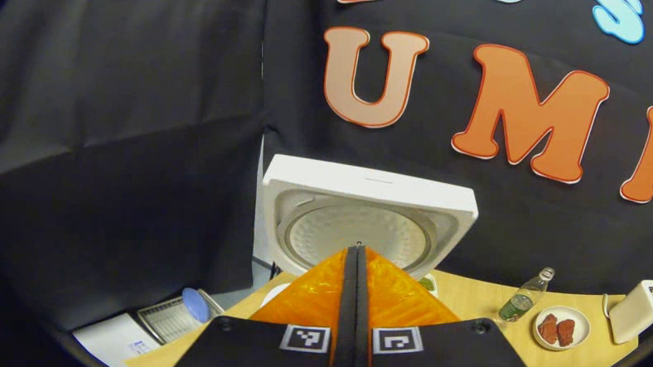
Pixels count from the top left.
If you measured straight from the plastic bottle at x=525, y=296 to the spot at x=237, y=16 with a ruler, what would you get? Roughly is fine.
About 113 cm, straight-line.
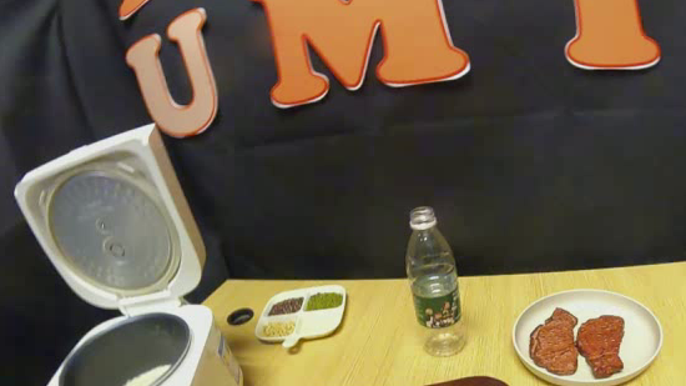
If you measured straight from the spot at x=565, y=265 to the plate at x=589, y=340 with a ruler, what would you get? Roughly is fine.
About 24 cm, straight-line.
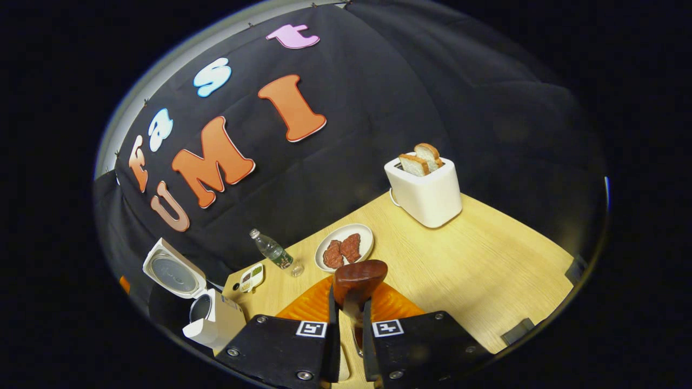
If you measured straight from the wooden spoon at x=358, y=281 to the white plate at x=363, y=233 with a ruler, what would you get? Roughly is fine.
About 45 cm, straight-line.
